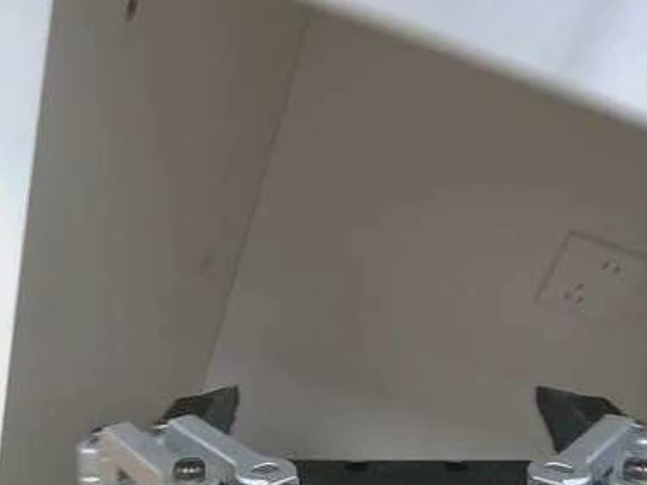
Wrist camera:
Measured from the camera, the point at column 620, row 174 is 0.632 m away.
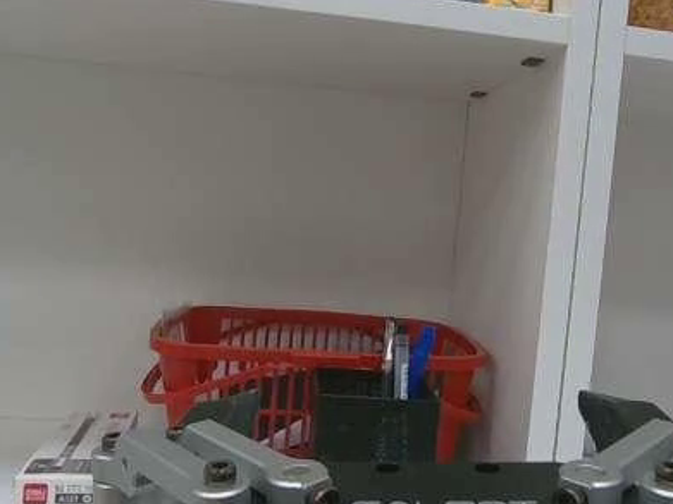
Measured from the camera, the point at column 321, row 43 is 0.460 m away.
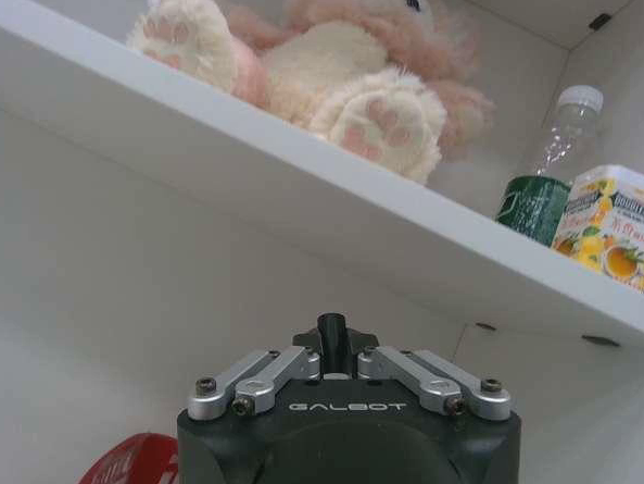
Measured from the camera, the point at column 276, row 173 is 0.218 m away.
